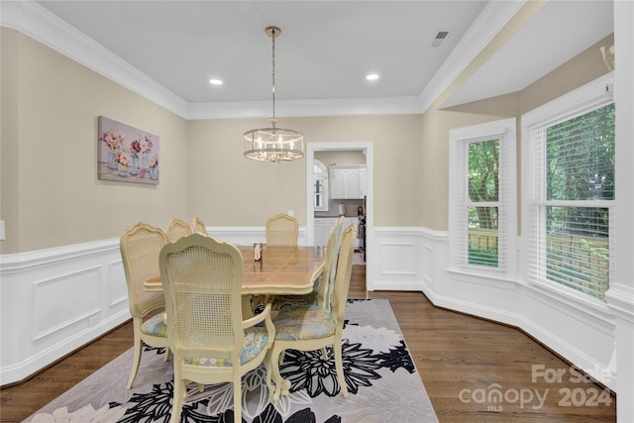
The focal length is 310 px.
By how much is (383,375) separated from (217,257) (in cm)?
157

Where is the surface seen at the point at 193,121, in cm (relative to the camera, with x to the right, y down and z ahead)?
(-185, -135, 460)

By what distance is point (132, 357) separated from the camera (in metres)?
2.54

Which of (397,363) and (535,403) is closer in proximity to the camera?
(535,403)

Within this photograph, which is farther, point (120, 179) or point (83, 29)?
point (120, 179)

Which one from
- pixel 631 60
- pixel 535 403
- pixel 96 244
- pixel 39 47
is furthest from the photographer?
pixel 96 244

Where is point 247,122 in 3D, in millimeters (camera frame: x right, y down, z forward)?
(-1033, -1319, 4535)

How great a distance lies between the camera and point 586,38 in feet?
6.91

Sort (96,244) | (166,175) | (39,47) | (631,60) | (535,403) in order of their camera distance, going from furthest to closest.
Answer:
(166,175), (96,244), (39,47), (535,403), (631,60)

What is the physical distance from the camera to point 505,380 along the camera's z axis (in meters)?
2.17

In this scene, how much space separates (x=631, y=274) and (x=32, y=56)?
3.75 meters

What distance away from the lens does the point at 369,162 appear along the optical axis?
14.4 feet

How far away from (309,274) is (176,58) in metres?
2.63

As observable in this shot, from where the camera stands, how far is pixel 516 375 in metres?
2.23

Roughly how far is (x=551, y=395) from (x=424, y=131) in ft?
10.6

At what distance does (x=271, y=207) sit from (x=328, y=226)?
3333 mm

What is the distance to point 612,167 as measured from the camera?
2.13 metres

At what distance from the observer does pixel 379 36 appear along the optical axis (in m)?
2.69

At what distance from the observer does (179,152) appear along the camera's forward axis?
443 centimetres

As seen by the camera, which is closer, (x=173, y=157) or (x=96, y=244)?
(x=96, y=244)

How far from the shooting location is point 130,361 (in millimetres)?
2469

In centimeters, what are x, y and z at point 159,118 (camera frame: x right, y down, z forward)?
(-202, -120, 394)

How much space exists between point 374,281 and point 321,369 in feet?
7.40
